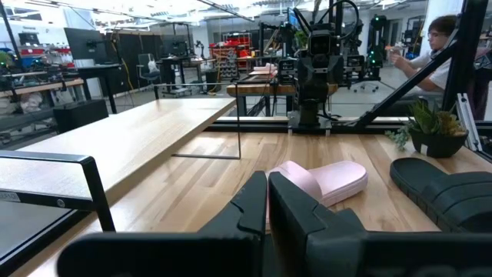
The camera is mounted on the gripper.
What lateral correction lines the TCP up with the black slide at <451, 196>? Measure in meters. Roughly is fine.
Right by 0.26 m.

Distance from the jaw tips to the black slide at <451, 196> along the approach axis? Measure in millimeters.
189 mm.

